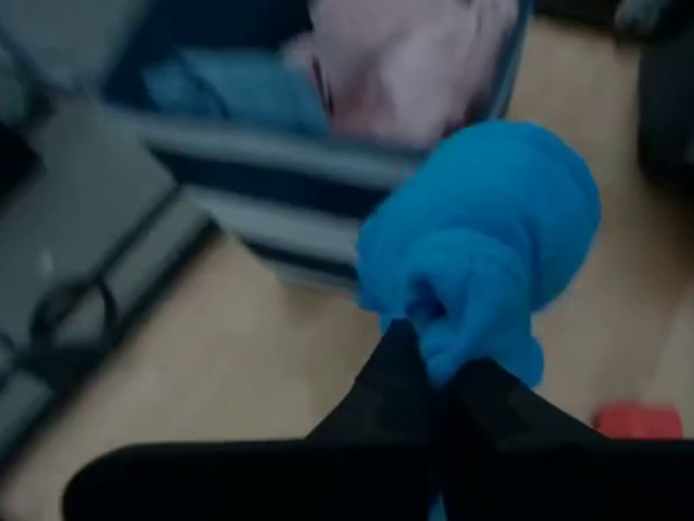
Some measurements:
the bright blue garment at 428,322 distance to camera (inches): 4.0
depth to point 203,453 (inches): 1.4
depth reading for point 339,392 (inches): 17.3
more distant of point 547,47 / point 344,112: point 547,47
